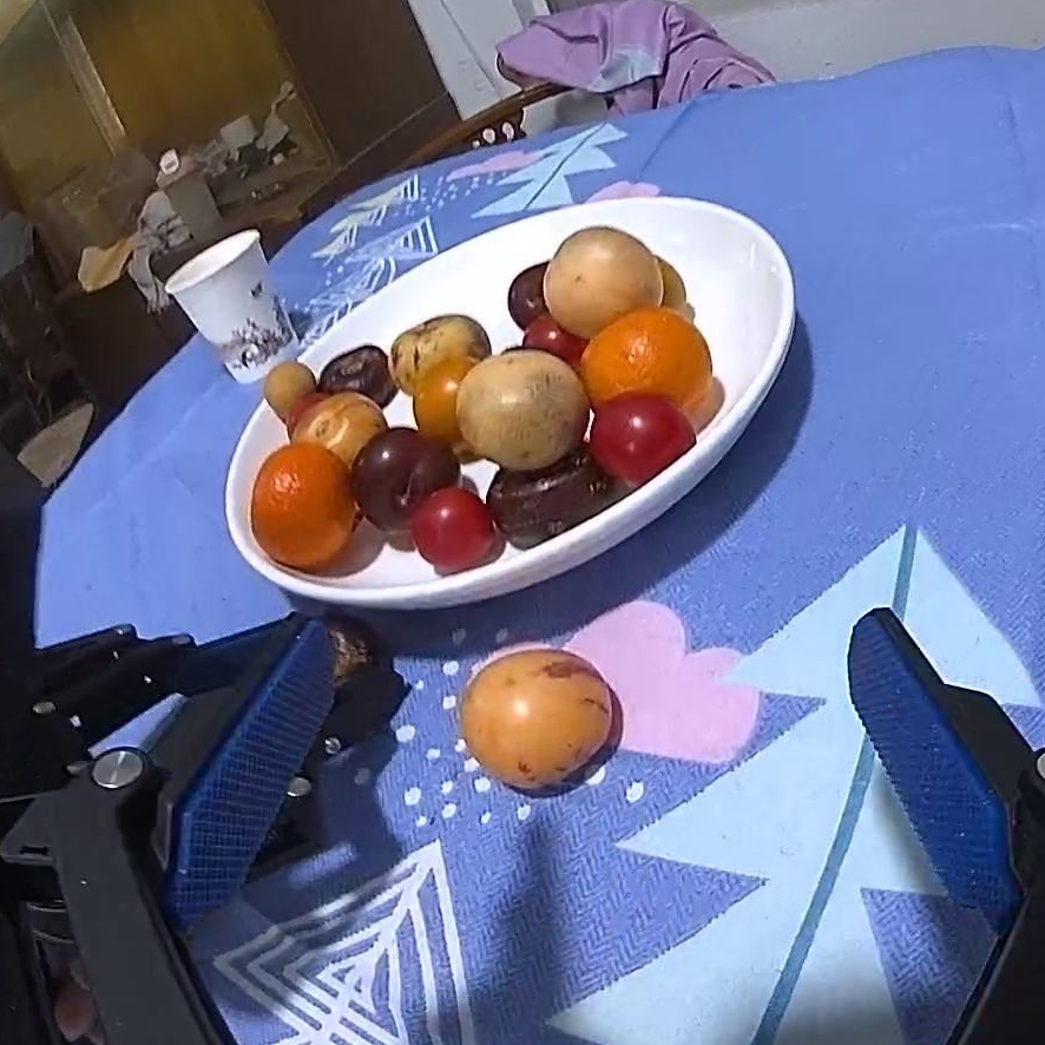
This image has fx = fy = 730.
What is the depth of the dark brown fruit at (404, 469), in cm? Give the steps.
Real size ≈ 3.8 cm
Edge pixels: (360, 510), (437, 440)
Apparent size = sqrt((437 - 360)^2 + (510 - 440)^2) = 104 px
Depth = focal length * real size / apparent size = 730 * 3.8 / 104 = 26.7 cm
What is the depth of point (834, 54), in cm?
117.4
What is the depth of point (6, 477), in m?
0.110
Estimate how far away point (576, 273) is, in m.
0.266
